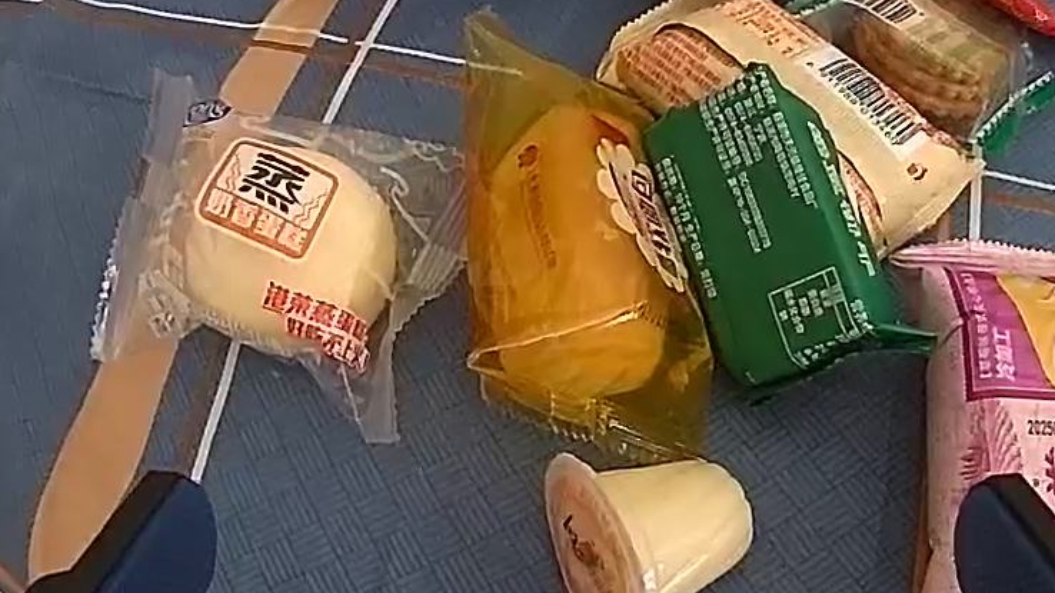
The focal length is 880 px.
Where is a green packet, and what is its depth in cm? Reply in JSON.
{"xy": [794, 287], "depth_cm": 19.3}
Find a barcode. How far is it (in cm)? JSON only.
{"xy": [897, 120], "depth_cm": 22.3}
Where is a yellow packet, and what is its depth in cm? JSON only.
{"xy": [586, 320], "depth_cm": 17.6}
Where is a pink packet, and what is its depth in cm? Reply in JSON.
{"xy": [1015, 397], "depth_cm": 17.4}
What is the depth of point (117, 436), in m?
0.220
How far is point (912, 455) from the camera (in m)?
0.204
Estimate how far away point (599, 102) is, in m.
0.218
